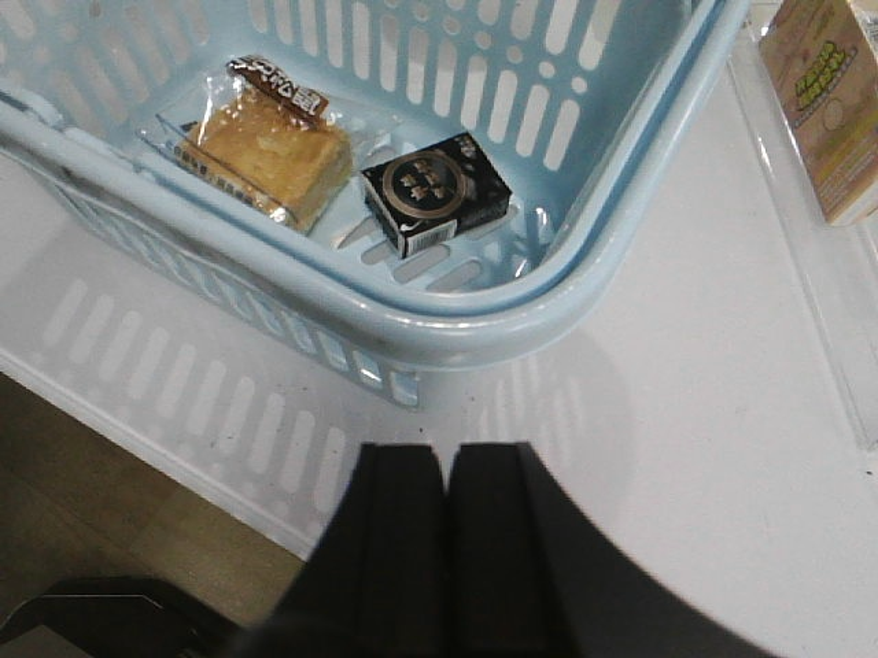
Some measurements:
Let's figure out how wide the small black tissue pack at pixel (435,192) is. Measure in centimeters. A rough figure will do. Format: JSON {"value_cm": 8}
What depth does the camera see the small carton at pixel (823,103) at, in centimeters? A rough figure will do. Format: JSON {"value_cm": 42}
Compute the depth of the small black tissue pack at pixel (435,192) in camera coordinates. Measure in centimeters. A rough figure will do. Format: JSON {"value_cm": 40}
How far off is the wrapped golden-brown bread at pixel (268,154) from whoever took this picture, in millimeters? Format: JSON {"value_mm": 374}
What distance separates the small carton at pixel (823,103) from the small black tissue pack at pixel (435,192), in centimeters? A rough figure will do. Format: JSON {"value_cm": 25}
